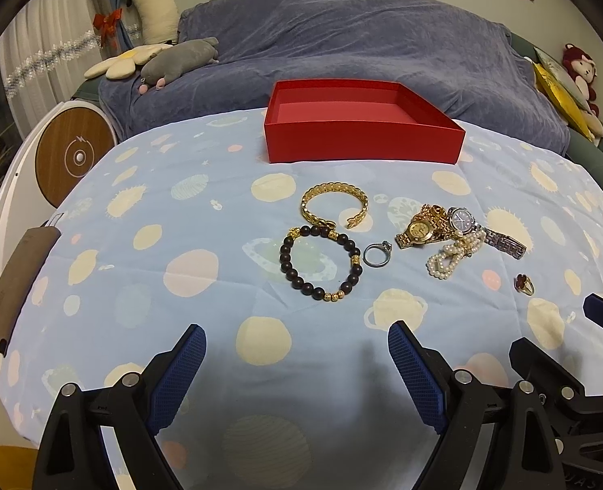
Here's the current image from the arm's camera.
- Taking depth into account, what's the distance between the empty red box seen at (362,139) and the spot at pixel (415,206)?
A: 0.183 m B: 0.050 m C: 0.349 m D: 0.096 m
- D
- Range to the spot at pixel (106,258)?
A: 0.092 m B: 0.199 m
- B
- Compute the depth of the empty red box seen at (362,139) in camera coordinates.
A: 0.254 m B: 0.069 m C: 0.132 m
- A
- depth from camera for the silver watch seen at (462,220)
A: 0.274 m B: 0.192 m C: 0.392 m
- B
- depth from camera for the spot at pixel (501,359)
A: 0.117 m B: 0.243 m C: 0.056 m
- A
